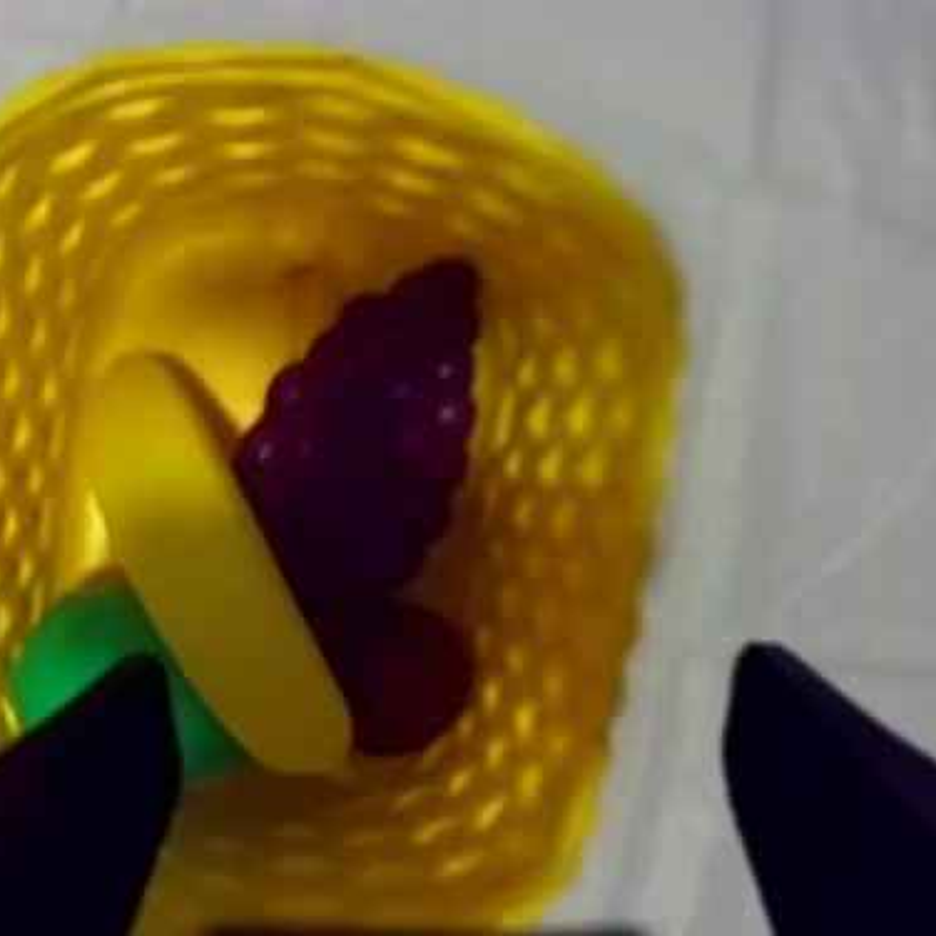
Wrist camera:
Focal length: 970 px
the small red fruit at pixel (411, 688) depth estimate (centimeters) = 27
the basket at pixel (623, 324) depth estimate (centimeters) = 24
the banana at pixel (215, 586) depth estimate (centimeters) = 23
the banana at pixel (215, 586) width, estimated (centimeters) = 4
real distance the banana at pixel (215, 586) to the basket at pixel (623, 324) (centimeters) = 12
